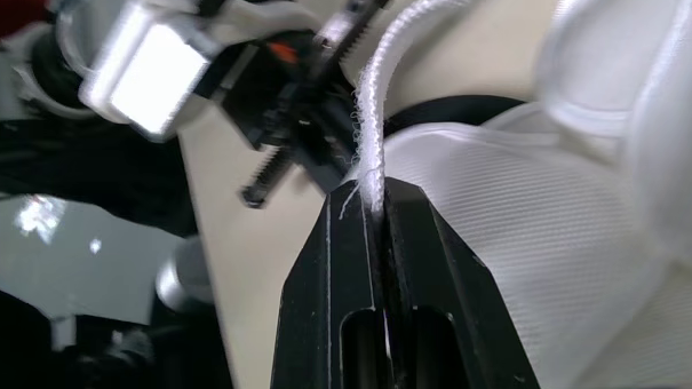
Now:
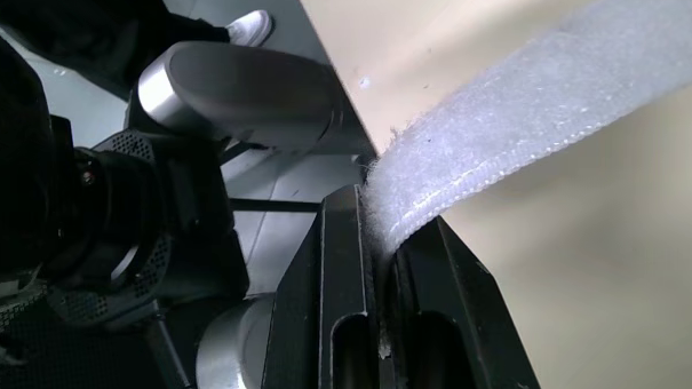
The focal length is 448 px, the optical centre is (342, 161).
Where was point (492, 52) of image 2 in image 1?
hidden
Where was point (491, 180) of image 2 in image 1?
moved
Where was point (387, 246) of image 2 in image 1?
moved
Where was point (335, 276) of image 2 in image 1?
on the gripper
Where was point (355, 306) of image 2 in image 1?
on the gripper
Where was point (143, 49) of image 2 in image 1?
hidden
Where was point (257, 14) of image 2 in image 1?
hidden
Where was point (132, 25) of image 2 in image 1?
hidden
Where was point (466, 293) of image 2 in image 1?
on the gripper
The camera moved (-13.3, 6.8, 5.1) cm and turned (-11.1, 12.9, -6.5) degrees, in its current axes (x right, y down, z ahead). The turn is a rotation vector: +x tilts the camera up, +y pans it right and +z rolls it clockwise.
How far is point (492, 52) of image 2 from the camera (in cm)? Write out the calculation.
In image 1: hidden, so can't triangulate
Depth by eye ≈ 16.5 cm
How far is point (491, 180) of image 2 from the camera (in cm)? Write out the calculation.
In image 1: it moved, so can't triangulate
Depth by eye ≈ 6.6 cm
